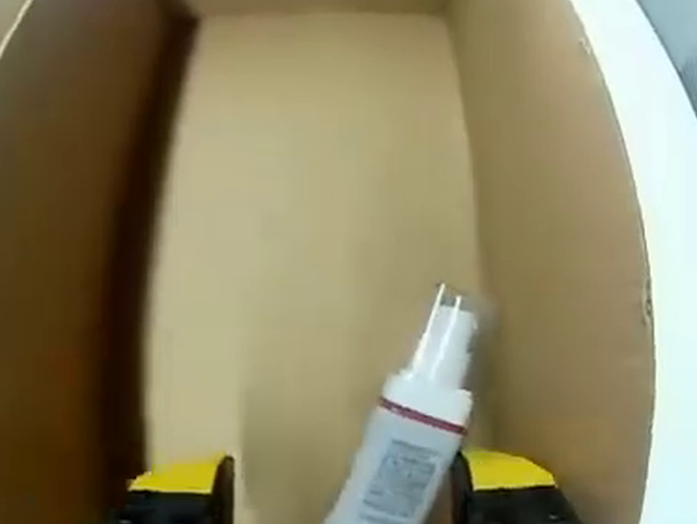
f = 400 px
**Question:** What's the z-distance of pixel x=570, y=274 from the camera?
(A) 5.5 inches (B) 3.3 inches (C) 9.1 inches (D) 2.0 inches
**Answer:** (B) 3.3 inches

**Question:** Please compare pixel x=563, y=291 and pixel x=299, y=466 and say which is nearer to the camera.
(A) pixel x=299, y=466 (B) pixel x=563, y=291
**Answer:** (B) pixel x=563, y=291

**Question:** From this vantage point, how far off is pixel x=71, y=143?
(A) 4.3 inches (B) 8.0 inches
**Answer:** (A) 4.3 inches

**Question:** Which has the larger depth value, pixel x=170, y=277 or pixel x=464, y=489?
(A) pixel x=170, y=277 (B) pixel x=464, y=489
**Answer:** (A) pixel x=170, y=277

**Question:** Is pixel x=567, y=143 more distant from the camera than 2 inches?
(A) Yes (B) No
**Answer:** (A) Yes

